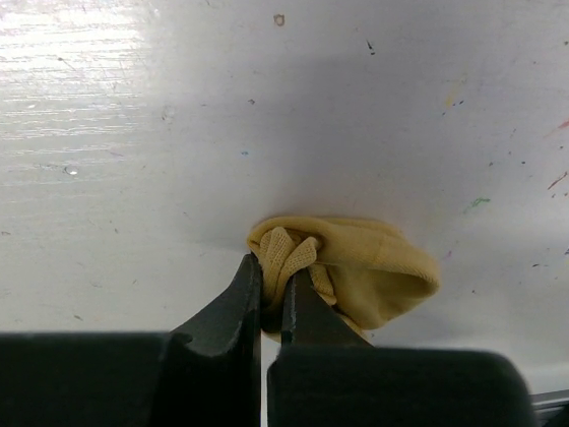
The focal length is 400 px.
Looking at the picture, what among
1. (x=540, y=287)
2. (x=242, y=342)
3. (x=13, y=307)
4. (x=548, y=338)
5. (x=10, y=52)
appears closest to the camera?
(x=242, y=342)

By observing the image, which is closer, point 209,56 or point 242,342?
point 242,342

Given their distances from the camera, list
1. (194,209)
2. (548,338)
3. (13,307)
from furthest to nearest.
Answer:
(548,338) > (13,307) > (194,209)

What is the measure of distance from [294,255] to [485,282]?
112 millimetres

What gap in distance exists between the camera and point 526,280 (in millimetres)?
194

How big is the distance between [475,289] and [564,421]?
0.881 ft

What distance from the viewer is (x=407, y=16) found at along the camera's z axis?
10.2cm

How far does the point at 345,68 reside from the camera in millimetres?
110

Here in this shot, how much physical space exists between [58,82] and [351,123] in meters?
0.081

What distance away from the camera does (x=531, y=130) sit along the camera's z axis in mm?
132

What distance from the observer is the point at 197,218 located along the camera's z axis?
14.0 centimetres

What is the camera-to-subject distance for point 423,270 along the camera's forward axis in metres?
0.152

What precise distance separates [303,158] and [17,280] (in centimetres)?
11.6

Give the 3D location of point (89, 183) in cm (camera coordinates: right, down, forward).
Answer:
(-6.0, -0.9, 12.5)

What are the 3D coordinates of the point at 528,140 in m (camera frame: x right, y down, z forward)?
(0.085, -0.025, 0.135)

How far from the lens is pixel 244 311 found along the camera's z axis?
92 millimetres

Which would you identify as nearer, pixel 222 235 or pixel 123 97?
pixel 123 97

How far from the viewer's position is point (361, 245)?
0.473 feet

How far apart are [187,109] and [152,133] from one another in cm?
1.3

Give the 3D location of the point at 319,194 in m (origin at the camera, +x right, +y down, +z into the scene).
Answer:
(0.012, -0.007, 0.140)

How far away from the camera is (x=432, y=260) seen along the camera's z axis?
168mm

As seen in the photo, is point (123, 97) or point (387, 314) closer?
point (123, 97)
